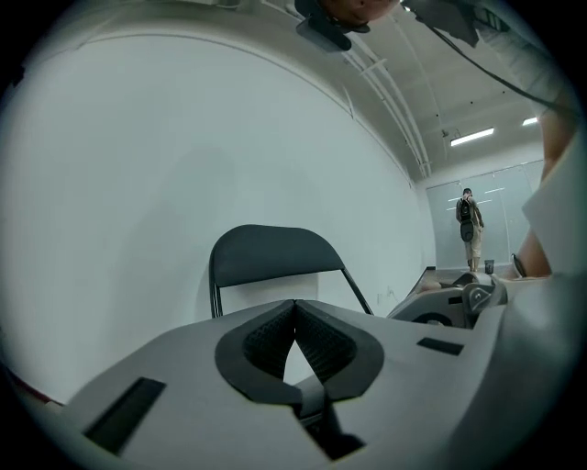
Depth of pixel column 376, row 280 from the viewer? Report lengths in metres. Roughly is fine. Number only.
0.93

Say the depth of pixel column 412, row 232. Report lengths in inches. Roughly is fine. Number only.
72

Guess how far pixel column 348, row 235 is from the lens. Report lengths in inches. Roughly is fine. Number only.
30

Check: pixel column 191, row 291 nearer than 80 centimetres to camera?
yes

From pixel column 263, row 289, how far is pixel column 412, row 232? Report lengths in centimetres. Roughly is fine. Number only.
243

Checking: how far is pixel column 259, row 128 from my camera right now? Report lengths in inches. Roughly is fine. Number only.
20

